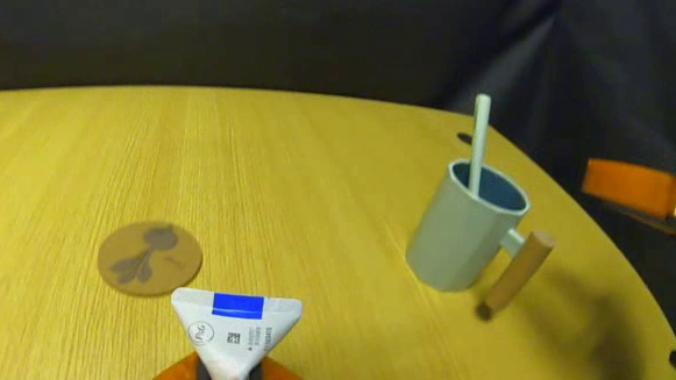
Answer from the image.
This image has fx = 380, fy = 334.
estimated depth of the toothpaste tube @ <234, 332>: 12 centimeters
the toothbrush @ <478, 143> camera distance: 30 centimeters
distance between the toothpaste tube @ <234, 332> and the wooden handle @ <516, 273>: 21 centimeters
